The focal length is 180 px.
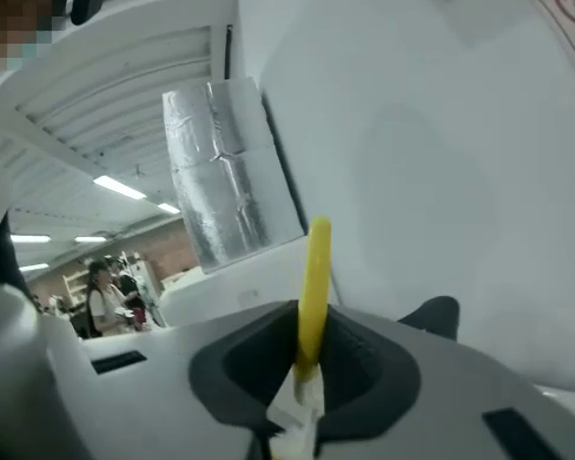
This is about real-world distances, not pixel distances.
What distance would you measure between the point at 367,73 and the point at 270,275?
1.714 ft

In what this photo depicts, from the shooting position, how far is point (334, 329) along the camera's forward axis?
8.7cm

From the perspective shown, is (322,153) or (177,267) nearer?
(322,153)

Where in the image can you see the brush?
[314,274]

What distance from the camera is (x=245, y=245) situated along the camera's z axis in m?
0.570

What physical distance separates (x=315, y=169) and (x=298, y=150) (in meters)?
0.101

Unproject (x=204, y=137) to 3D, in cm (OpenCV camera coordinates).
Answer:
(-29.4, -31.3, 55.5)

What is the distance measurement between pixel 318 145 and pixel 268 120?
0.385 m

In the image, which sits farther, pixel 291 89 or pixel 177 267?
pixel 177 267

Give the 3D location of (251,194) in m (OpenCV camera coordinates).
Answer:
(-0.121, -0.118, 0.587)

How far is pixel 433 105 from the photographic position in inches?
5.92

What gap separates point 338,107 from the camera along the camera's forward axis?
307 mm

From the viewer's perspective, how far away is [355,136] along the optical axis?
11.68 inches

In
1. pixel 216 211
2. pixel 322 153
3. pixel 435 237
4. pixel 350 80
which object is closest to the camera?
pixel 435 237

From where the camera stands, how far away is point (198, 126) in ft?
1.808

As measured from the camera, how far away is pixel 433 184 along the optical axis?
0.628 feet

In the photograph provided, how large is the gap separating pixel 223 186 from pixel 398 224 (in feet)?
1.691

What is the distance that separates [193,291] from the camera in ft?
1.494
